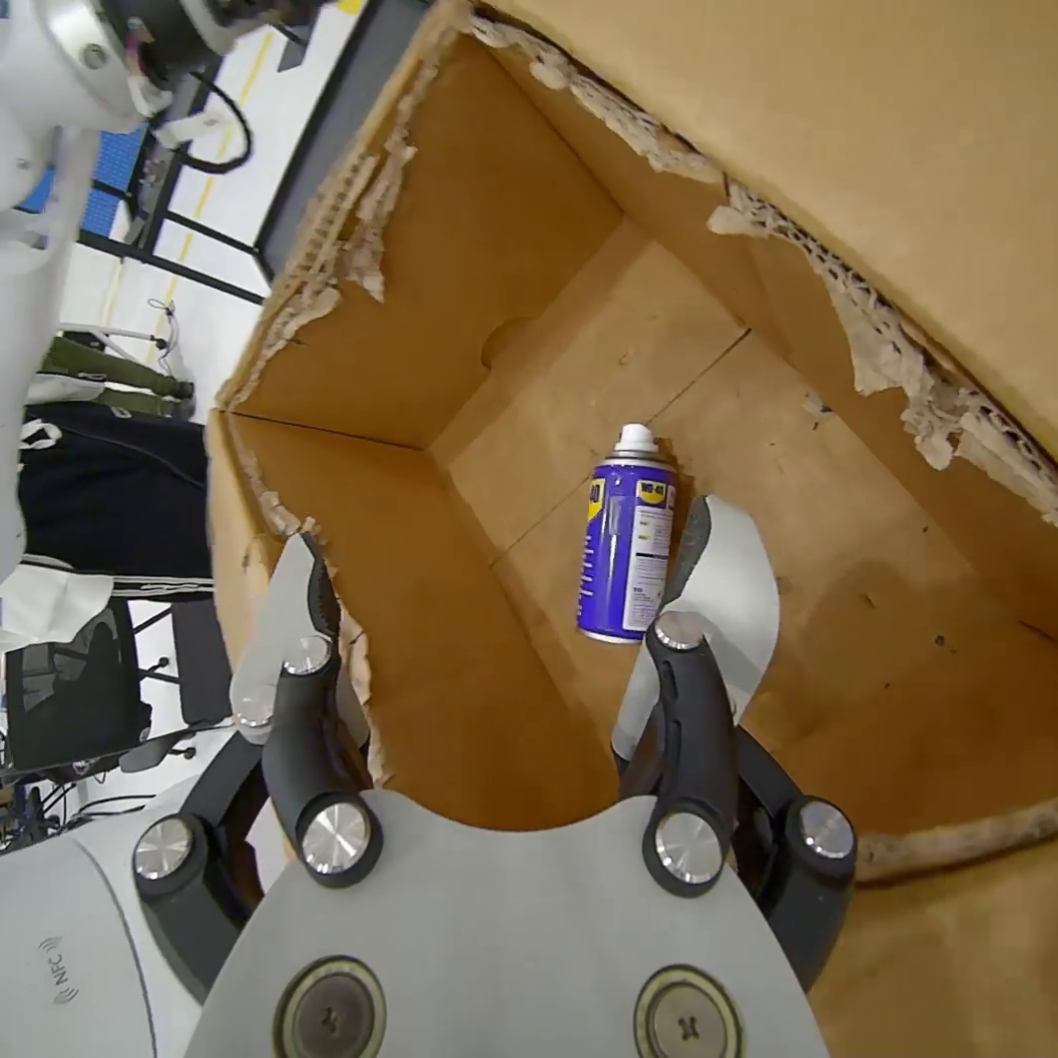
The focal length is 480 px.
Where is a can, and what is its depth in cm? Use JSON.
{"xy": [627, 542], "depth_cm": 24.7}
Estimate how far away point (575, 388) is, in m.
0.308
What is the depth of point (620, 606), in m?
0.246
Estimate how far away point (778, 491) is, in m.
0.242
